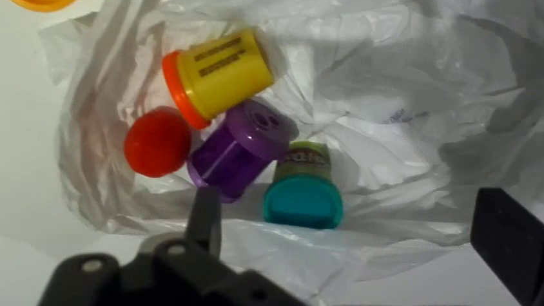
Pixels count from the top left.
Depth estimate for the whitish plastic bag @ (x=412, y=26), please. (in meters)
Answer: around 0.282 m
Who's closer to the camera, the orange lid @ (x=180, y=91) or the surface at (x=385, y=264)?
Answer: the orange lid @ (x=180, y=91)
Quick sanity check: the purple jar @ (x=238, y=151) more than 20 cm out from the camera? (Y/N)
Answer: Y
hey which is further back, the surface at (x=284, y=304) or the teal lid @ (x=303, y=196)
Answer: the teal lid @ (x=303, y=196)
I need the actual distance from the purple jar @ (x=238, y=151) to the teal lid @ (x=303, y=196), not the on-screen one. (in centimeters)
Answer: around 5.0 cm
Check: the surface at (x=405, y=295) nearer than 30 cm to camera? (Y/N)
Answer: N
